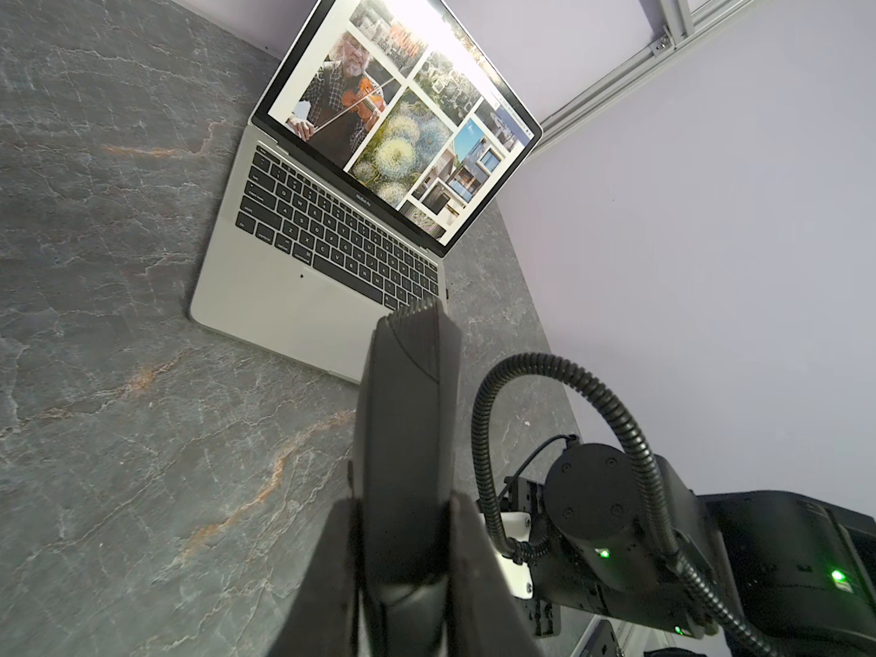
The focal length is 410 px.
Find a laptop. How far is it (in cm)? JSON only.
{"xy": [388, 136], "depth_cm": 46.7}
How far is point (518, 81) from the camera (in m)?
0.724
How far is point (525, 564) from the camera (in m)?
0.282
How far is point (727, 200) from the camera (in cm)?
66.5
